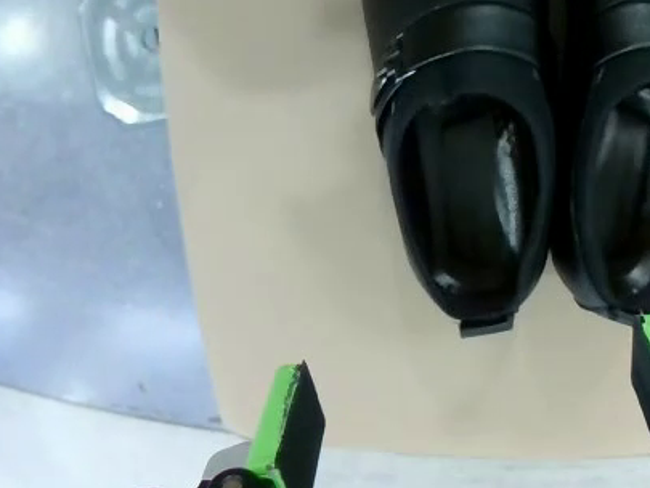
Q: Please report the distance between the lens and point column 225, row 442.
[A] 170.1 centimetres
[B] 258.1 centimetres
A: [A] 170.1 centimetres
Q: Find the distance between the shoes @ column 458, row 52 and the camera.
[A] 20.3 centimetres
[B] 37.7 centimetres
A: [A] 20.3 centimetres
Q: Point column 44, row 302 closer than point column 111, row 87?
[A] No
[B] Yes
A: [A] No
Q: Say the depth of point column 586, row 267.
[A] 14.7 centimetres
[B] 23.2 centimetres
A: [B] 23.2 centimetres
